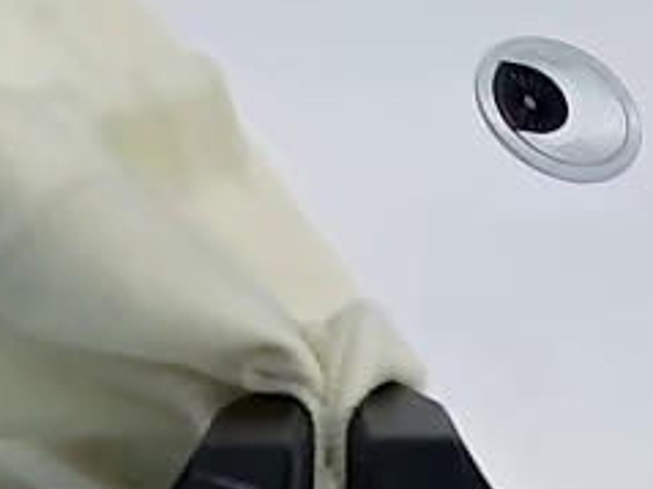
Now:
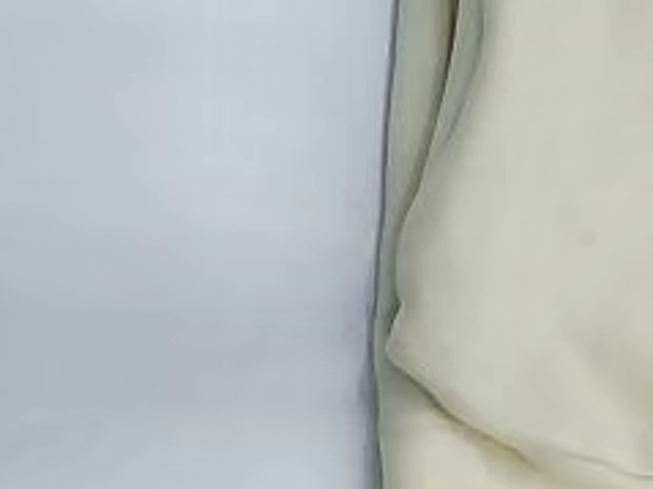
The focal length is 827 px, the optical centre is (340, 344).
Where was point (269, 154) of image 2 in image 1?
out of view
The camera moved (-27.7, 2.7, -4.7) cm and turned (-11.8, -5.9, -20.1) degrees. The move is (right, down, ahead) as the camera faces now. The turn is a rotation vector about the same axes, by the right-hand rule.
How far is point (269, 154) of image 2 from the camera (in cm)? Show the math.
In image 1: out of view, so can't triangulate
Estimated depth ≈ 17.6 cm
